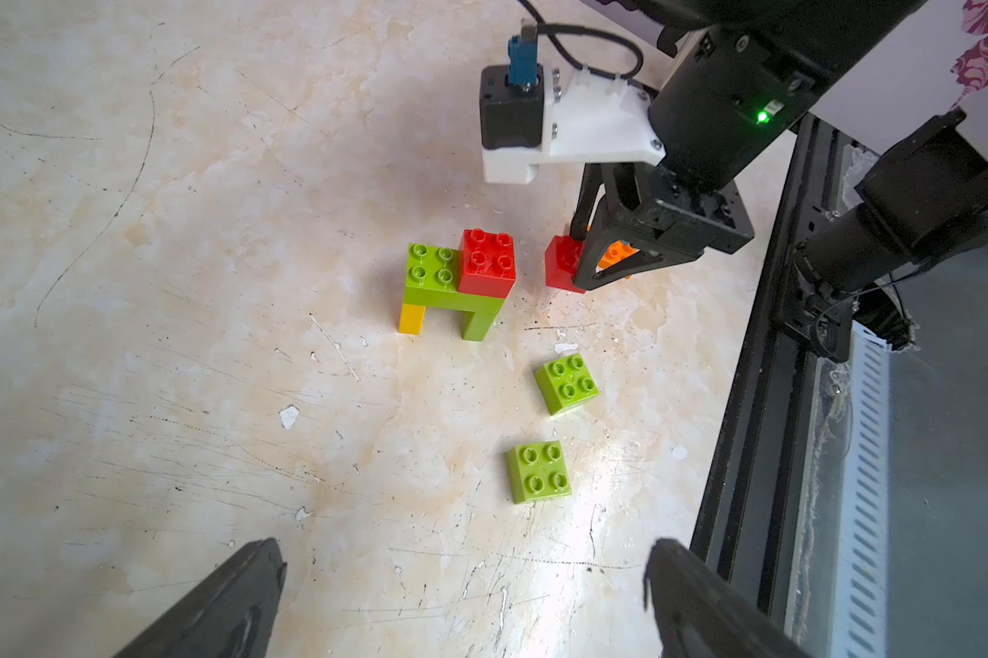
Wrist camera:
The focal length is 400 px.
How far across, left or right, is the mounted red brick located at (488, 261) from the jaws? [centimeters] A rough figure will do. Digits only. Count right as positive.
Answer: 2
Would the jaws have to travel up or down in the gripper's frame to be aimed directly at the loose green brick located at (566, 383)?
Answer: down
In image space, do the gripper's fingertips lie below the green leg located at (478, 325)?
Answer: Yes
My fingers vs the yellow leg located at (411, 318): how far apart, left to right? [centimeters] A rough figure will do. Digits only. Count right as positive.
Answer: -3
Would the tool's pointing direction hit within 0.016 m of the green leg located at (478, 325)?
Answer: No
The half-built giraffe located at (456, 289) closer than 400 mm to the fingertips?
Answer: Yes
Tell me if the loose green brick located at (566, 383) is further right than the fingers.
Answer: Yes
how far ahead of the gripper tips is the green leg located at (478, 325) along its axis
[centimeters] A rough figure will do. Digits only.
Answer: 19
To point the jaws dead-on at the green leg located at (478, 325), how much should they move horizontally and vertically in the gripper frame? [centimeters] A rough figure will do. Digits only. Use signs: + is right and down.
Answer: [2, 3]
